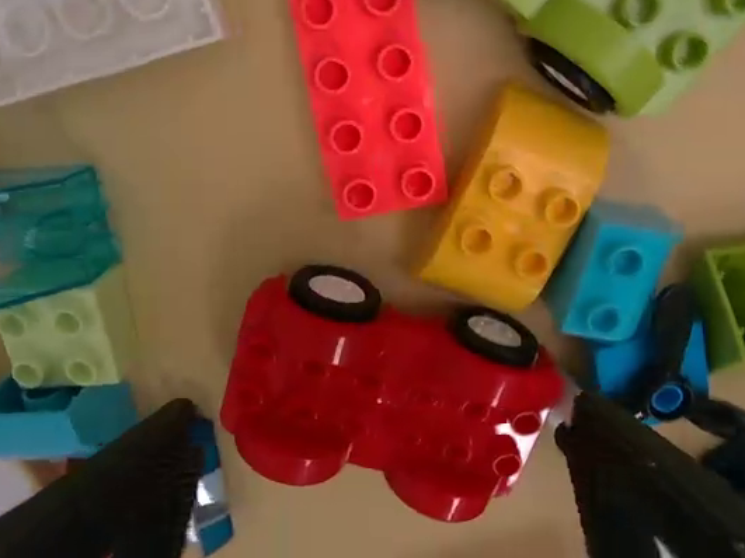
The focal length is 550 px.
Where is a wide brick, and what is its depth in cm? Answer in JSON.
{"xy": [84, 3], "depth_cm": 13.7}
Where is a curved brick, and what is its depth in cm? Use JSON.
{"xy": [512, 195], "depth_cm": 14.2}
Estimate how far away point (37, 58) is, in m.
0.141
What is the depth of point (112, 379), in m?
0.167
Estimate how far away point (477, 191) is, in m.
0.144
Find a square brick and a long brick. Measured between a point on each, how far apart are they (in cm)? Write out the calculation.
Square brick: pixel (65, 327), depth ≈ 16.0 cm
Long brick: pixel (369, 96), depth ≈ 14.4 cm
Offset in the image plane ≈ 11.1 cm
Depth offset = 16.0 − 14.4 = 1.6 cm
Total distance = √(offset in the image plane² + depth offset²) = √(11.1² + 1.6²) = 11.2 cm
